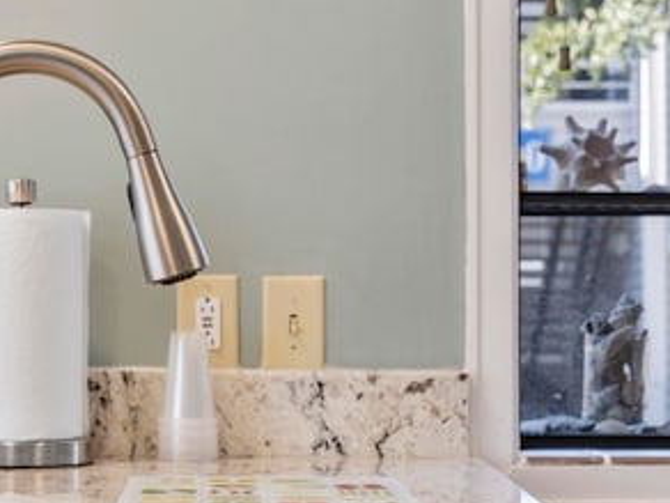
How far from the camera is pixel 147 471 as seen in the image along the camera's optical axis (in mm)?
1526

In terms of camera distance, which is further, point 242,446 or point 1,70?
point 242,446

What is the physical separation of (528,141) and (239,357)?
535mm

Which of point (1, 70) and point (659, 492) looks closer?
point (1, 70)

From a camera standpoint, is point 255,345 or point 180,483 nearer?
point 180,483

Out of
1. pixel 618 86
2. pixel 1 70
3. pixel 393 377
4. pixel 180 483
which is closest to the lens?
pixel 1 70

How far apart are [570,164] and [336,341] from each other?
45cm

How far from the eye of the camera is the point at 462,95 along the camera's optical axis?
5.70 feet

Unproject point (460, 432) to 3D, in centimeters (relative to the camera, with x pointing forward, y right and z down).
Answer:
(168, 16, 23)

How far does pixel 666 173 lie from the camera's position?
1.97 metres

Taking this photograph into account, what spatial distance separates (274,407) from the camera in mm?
1659

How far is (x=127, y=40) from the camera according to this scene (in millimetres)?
1701

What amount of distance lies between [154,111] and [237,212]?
0.55 feet

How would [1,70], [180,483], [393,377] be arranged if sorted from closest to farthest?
[1,70]
[180,483]
[393,377]

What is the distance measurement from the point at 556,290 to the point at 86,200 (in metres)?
0.69

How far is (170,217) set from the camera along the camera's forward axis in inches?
36.7

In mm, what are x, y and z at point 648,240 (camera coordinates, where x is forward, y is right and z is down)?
(1987, 453, -16)

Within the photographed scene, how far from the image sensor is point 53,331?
1505 millimetres

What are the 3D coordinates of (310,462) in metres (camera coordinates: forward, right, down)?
(1.61, -0.03, 0.26)

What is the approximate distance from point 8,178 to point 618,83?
0.90m

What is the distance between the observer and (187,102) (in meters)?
1.70

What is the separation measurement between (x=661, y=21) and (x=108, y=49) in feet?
2.71

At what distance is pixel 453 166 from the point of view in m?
1.73
